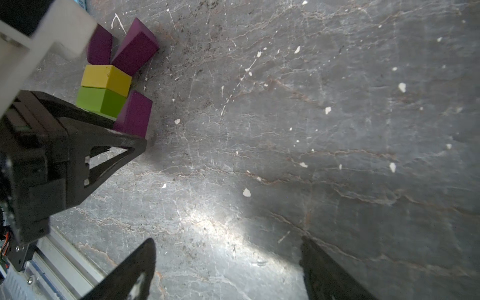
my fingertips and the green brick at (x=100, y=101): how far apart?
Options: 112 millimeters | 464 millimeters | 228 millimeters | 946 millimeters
228 millimeters
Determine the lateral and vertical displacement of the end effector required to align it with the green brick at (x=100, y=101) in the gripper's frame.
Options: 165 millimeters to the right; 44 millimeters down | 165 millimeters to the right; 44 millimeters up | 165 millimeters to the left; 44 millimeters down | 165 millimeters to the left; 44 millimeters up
165 millimeters to the left; 44 millimeters up
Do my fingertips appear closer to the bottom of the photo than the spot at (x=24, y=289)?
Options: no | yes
no
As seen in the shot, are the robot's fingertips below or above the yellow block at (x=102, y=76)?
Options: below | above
below
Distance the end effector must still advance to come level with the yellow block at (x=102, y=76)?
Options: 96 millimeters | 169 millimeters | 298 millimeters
169 millimeters
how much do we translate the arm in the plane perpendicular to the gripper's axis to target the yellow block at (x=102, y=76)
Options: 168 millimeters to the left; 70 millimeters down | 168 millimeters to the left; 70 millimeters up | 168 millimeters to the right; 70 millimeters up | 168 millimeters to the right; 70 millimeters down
168 millimeters to the left; 70 millimeters up
